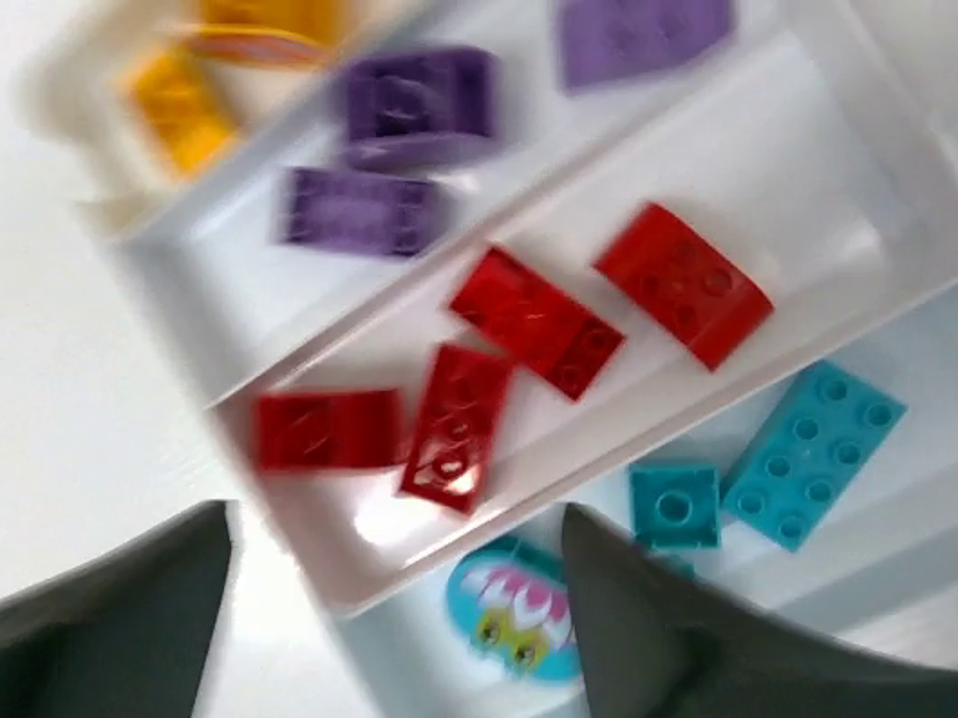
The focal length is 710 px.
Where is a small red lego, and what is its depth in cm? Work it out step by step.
Pixel: (463, 402)
Edge pixels: (437, 501), (476, 352)
Size in pixels = √((476 - 437)² + (501 - 352)²) = 154 px
Actual size ≈ 6.1 cm
Distance from the camera = focal length × actual size / size in pixels = 710 × 6.1 / 154 = 28.1 cm
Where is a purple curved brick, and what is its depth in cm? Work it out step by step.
Pixel: (611, 40)
Edge pixels: (561, 44), (714, 44)
Size in pixels = 714 - 561 = 153 px
Actual size ≈ 5.5 cm
Distance from the camera = focal length × actual size / size in pixels = 710 × 5.5 / 153 = 25.5 cm
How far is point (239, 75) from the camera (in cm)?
31.0
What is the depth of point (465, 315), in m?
0.275
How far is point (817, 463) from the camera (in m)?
0.251
